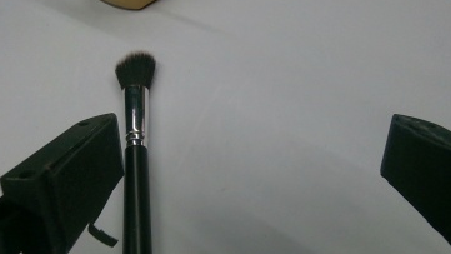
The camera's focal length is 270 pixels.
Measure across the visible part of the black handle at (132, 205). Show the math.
Physical span ~ 1.1 cm
Endpoints: (124, 205), (149, 205)
Span in pixels = 149 - 124 = 25 px
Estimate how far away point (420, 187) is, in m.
0.076
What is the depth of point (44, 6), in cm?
24.6
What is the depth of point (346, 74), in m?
0.199
